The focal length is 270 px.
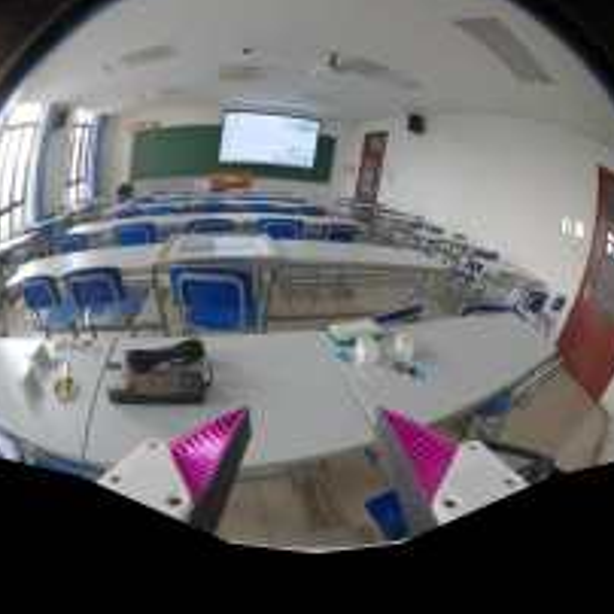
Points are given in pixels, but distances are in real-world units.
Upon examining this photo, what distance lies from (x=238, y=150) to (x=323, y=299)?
17.360 feet

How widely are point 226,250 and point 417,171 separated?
4.78 metres

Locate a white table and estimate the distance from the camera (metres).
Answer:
(281, 384), 0.575 metres

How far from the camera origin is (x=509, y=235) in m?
2.82

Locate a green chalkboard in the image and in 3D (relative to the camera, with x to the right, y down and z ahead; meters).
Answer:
(177,153), at (-3.241, -3.817, 5.200)

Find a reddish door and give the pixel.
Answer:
(609, 278)

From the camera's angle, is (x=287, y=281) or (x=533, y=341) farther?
(x=287, y=281)

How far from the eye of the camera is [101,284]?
3.175 feet

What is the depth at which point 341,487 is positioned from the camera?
1.02 metres

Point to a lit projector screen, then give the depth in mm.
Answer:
(275, 141), 5896 mm

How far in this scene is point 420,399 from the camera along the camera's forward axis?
0.57 meters

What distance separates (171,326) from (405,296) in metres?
2.58

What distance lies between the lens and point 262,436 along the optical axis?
445 millimetres

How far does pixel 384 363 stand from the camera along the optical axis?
68.5 cm

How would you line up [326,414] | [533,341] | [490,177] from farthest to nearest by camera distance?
1. [490,177]
2. [533,341]
3. [326,414]

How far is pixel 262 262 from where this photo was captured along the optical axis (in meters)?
1.22

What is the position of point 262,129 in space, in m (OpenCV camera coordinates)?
(-1.166, -4.547, 5.623)

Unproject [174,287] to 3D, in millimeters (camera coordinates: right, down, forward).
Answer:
(-578, -88, 1062)

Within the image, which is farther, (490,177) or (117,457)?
(490,177)

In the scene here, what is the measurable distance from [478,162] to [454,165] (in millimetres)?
564

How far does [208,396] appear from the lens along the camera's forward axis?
506 mm
